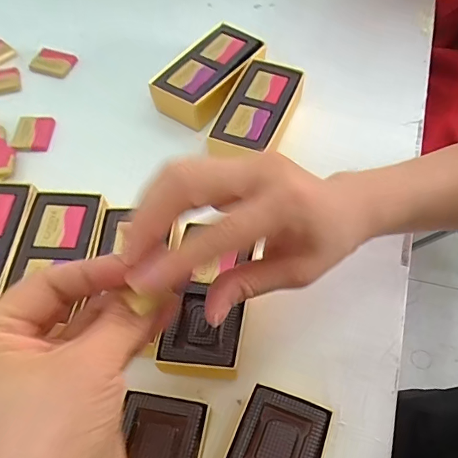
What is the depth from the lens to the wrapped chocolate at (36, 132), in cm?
39.7
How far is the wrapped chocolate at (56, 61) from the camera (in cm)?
44.1
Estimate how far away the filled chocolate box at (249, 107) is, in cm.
39.8
